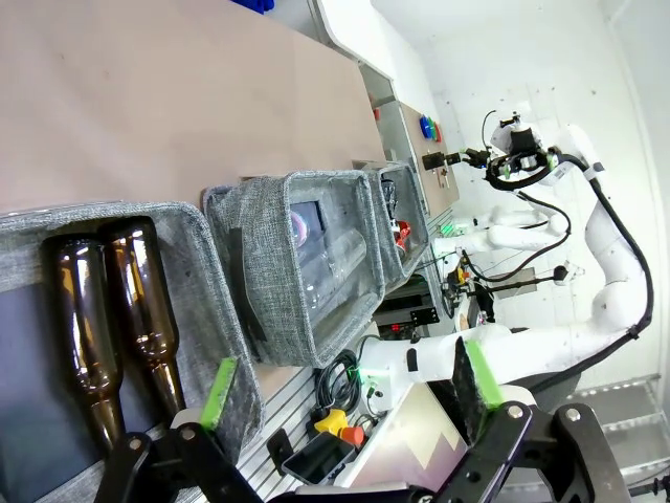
* **closer one (the spot at pixel (659, 261), the spot at pixel (417, 350)):** The spot at pixel (417, 350)
* **depth diff the spot at pixel (624, 95) - the spot at pixel (158, 216):** 7.1 ft
* **the spot at pixel (570, 190) depth (from camera):** 9.5 ft
* **measured depth of the spot at pixel (79, 442):** 0.8 ft
* **measured depth of the spot at pixel (642, 201):** 8.7 ft
* **direct distance the spot at pixel (624, 95)–the spot at pixel (642, 201):** 3.2 ft
